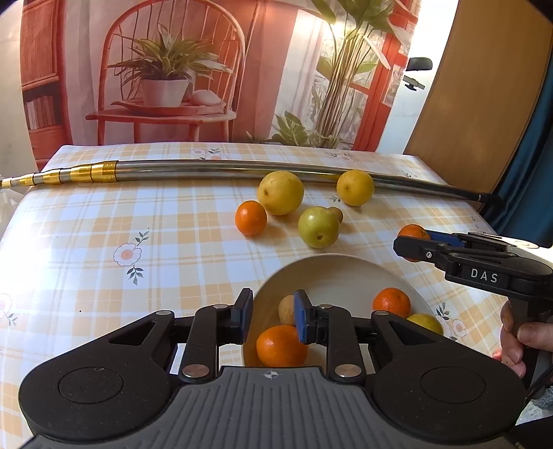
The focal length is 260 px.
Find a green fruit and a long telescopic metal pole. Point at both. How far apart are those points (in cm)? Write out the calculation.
Green fruit: pixel (318, 227), depth ≈ 27.6 cm
Long telescopic metal pole: pixel (214, 170), depth ≈ 34.7 cm
Difference in the image plane ≈ 15.4 cm
Depth difference = 34.7 - 27.6 = 7.1 cm
Straight-line distance = sqrt(difference in the image plane^2 + depth difference^2) = sqrt(15.4^2 + 7.1^2) = 17.0 cm
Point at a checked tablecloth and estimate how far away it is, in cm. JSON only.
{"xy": [104, 225], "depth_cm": 26.1}
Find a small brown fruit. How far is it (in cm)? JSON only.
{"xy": [286, 309], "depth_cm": 20.4}
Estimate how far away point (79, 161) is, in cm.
34.4
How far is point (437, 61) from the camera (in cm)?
69.3
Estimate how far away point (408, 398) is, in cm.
4.5
